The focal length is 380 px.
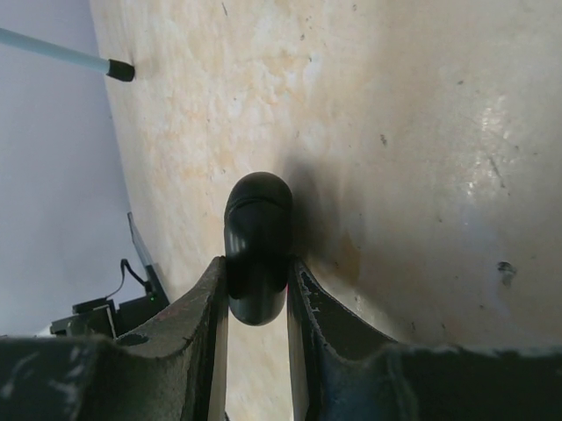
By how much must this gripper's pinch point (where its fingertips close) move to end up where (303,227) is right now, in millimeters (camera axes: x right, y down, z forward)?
(17, -15, 5)

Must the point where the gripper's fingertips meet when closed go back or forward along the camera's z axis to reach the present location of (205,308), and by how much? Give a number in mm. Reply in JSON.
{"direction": "back", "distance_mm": 53}

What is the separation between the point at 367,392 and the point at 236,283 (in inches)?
3.55

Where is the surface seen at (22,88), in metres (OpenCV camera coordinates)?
(-0.452, -0.214, 0.646)

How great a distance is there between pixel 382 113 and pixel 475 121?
2.7cm

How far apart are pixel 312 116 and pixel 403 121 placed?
0.04 meters

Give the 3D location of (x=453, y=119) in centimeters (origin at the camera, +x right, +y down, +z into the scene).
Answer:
(3.8, -2.0, 8.4)

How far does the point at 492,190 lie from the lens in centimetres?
8.0

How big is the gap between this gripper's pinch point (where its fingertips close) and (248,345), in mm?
130

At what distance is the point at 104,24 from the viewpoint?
0.52 meters

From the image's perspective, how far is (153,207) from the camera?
50.0 centimetres

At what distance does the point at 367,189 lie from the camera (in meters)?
0.11

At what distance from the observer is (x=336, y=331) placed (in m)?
0.08

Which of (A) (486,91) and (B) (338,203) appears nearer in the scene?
(A) (486,91)

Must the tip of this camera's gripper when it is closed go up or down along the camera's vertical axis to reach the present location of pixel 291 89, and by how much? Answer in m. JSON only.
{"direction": "up", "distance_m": 0.065}

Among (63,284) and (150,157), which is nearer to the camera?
(150,157)

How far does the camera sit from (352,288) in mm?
132

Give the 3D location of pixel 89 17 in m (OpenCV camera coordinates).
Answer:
(-0.336, -0.338, 0.653)

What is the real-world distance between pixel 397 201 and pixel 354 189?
18mm

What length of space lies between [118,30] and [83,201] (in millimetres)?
449

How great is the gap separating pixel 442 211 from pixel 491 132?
22 mm

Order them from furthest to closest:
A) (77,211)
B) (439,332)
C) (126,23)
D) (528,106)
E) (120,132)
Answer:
(77,211)
(120,132)
(126,23)
(439,332)
(528,106)

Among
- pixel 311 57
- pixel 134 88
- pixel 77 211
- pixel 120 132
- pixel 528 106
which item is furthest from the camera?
pixel 77 211

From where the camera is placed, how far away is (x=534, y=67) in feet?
0.22

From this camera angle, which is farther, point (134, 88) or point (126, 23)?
point (134, 88)

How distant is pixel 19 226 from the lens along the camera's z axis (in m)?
0.73

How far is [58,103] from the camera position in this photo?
0.68 metres
